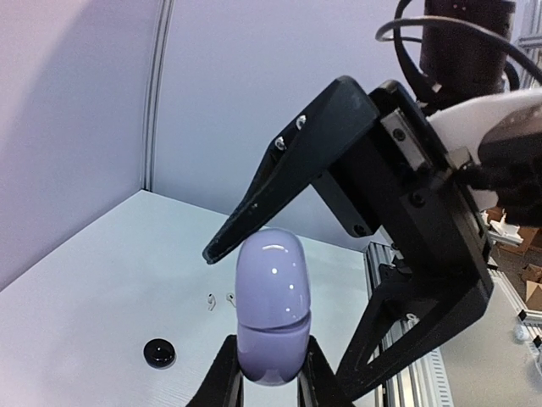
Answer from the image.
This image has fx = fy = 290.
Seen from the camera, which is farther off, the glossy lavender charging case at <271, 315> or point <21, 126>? point <21, 126>
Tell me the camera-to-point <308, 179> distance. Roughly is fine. approximately 4 inches
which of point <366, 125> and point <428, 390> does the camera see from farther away point <428, 390>
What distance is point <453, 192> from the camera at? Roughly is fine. approximately 4 inches
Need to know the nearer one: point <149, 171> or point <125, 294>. point <125, 294>
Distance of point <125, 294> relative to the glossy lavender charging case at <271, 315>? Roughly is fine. approximately 20 inches
